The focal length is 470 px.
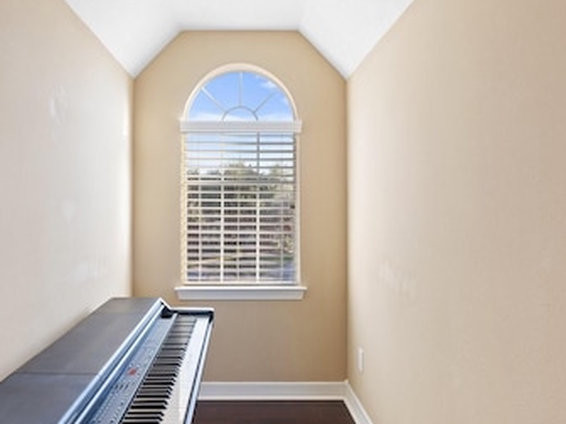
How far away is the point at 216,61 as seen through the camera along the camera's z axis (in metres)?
3.03

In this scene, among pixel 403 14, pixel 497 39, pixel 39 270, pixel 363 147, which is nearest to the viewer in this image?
pixel 497 39

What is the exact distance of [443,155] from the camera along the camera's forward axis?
1.66 m

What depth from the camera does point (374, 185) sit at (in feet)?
8.17

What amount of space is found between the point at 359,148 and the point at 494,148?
1.48 meters

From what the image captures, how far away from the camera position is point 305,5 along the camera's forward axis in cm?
262

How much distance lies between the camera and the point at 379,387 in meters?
2.47

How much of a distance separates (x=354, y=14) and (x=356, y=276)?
59.0 inches

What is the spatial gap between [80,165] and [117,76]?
32.7 inches

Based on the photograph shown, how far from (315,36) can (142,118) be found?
1.24 meters

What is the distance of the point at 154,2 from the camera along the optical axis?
2.35 meters

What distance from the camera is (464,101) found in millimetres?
1496

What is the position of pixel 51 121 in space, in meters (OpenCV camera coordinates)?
(-0.86, -0.33, 1.64)

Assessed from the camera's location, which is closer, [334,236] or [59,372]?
[59,372]

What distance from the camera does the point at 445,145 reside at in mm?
1643

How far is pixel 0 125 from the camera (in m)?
1.27

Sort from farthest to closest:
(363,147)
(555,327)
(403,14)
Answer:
(363,147)
(403,14)
(555,327)

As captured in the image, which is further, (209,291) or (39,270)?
(209,291)

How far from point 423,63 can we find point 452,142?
0.41 m

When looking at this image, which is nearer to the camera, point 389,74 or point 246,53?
point 389,74

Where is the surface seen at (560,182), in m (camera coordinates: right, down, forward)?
(0.59, -0.07, 1.07)

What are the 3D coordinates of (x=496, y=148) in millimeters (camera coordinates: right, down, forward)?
(573, -176, 1323)

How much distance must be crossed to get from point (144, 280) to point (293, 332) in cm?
104
